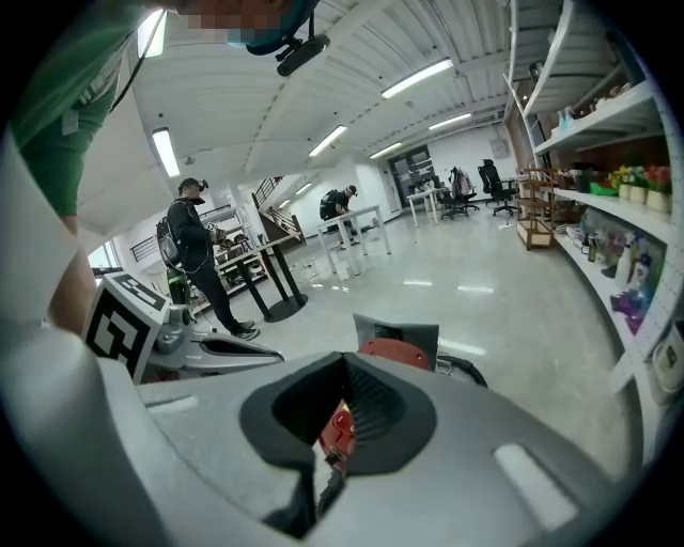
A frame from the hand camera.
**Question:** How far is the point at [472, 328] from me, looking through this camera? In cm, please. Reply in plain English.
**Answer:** The point at [472, 328] sits 73cm from the camera.

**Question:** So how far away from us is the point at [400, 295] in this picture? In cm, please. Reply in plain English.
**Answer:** From the lens, the point at [400, 295] is about 132cm away.

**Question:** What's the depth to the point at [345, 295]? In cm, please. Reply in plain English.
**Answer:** The point at [345, 295] sits 165cm from the camera.

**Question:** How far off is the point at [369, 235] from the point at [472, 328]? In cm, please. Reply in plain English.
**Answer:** As the crow flies, the point at [472, 328] to the point at [369, 235] is 404cm.

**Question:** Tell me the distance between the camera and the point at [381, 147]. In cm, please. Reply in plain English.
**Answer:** The z-distance from the camera to the point at [381, 147] is 454cm.

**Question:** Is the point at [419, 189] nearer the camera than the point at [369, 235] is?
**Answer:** Yes.

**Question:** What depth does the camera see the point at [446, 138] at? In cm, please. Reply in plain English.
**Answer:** Along the camera's viewing axis, the point at [446, 138] is 367cm out.

